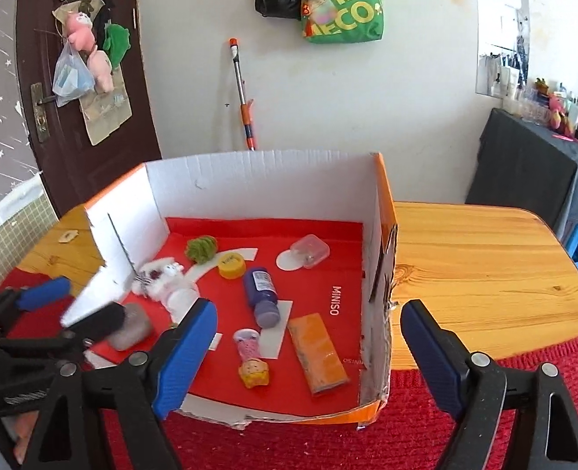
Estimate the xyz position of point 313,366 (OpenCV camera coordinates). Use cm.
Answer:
(1.7, 10.0, 19.0)

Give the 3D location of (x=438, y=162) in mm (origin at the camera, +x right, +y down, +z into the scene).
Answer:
(644, -318, 1016)

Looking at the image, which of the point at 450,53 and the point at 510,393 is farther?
the point at 450,53

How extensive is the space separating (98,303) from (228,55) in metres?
1.095

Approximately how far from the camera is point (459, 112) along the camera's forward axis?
2.807 ft

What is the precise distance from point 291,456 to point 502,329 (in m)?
0.227

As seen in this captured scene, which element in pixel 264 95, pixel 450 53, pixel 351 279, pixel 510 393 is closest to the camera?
pixel 510 393

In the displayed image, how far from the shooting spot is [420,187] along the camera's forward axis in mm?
1111

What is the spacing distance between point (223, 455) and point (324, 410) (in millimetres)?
85

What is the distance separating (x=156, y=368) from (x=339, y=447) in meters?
0.154

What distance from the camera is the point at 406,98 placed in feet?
2.965

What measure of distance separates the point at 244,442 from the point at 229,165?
0.266 meters

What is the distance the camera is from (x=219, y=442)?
15.4cm

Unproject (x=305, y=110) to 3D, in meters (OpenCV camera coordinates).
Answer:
(0.064, -0.516, 1.044)

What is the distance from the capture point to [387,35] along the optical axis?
2.521ft

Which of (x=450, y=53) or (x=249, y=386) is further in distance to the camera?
(x=450, y=53)

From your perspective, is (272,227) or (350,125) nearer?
(272,227)

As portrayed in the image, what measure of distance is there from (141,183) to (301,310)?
24.8cm

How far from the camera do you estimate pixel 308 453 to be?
0.483ft

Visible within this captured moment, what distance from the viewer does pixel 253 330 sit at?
21.5cm

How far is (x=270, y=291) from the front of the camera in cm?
23.6

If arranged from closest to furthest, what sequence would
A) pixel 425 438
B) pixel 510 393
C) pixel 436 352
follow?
pixel 510 393 → pixel 436 352 → pixel 425 438

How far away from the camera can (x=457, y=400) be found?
0.059 m
